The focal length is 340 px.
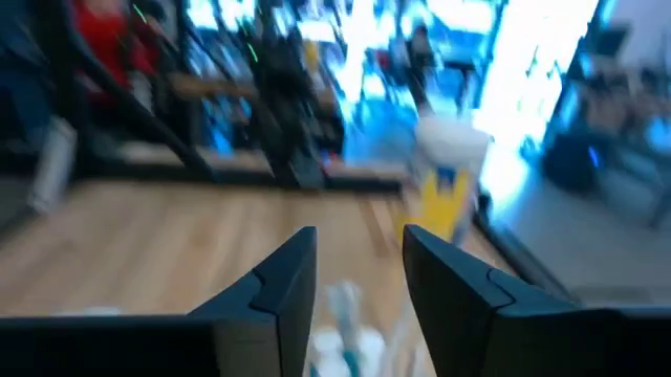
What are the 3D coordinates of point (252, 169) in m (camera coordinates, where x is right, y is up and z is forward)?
(-0.167, 0.032, 0.700)

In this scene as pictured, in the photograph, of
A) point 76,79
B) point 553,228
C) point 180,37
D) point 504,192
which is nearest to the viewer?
point 76,79

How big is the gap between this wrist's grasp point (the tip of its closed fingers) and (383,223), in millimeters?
502

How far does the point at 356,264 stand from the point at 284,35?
348 mm

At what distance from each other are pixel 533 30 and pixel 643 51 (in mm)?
958

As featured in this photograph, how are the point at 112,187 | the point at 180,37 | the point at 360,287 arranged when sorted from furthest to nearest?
the point at 180,37
the point at 112,187
the point at 360,287

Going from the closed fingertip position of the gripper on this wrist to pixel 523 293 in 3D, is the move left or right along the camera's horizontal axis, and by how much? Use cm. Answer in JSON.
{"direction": "right", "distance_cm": 2.6}

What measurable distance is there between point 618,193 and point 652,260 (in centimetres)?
91.3

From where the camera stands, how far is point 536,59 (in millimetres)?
3559

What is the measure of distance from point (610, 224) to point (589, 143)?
692 millimetres

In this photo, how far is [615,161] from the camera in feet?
9.394

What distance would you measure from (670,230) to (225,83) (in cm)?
319.3

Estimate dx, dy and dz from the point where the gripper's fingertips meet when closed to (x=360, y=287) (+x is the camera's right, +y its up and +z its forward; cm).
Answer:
(2.4, -11.7, 34.2)

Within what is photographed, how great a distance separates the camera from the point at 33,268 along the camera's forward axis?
415mm

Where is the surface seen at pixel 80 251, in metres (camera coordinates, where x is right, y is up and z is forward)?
(-0.338, -0.090, 0.451)

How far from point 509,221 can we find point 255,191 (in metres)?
2.193

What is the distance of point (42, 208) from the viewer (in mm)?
526

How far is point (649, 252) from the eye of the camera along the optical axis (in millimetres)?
2179

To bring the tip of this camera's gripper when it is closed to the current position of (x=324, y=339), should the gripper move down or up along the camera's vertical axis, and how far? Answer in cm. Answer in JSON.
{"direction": "down", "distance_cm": 9.9}

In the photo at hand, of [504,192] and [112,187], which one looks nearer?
[112,187]

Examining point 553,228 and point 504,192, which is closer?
point 553,228

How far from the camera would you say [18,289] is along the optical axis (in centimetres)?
38.4

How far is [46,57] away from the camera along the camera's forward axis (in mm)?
527

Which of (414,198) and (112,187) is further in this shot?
(112,187)

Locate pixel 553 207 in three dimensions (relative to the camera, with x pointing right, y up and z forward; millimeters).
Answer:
(1691, -179, 2609)

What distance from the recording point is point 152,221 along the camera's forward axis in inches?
21.01

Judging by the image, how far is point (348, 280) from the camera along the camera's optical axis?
0.462m
